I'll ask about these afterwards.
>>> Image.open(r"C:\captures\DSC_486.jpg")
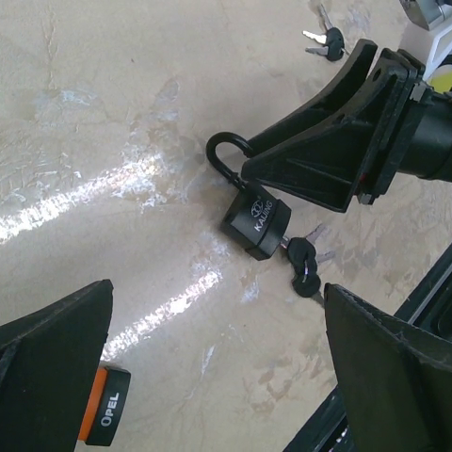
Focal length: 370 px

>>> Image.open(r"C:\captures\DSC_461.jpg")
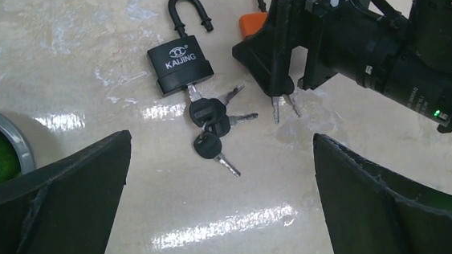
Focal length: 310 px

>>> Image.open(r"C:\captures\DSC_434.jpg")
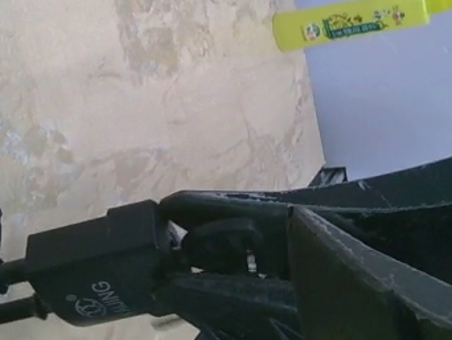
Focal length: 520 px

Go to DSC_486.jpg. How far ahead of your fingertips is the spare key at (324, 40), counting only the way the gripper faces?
About 0.371 m
